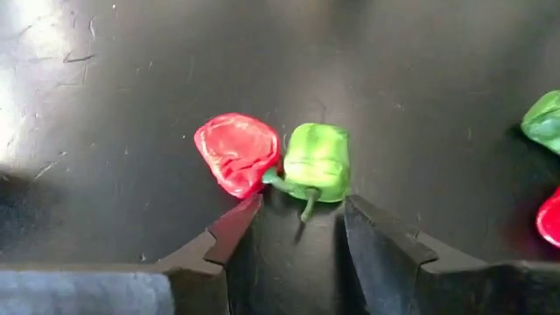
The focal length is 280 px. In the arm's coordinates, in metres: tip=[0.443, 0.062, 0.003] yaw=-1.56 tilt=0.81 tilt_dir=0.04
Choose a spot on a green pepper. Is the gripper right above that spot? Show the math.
Green pepper: pixel (318, 161)
Going straight down, the gripper lands at: (308, 209)
Offset right in the picture ≈ 0.004 m
Offset up in the picture ≈ 0.014 m
Picture right, in the arm's axes = (cos(yaw), sin(yaw)) = (cos(-1.56), sin(-1.56)) = (0.011, -1.000)
Picture up, in the arm's axes = (-sin(yaw), cos(yaw)) = (1.000, 0.011)
Move = offset right × picture right + offset up × picture up = 0.004 × (0.011, -1.000) + 0.014 × (1.000, 0.011) = (0.014, -0.004) m
Goal = tip + move = (0.443, 0.062) + (0.014, -0.004) = (0.457, 0.058) m
Distance to move = √(0.014² + (-0.004)²) = 0.015 m
Lined up (within 0.02 m)? 0.015 < 0.02, so yes
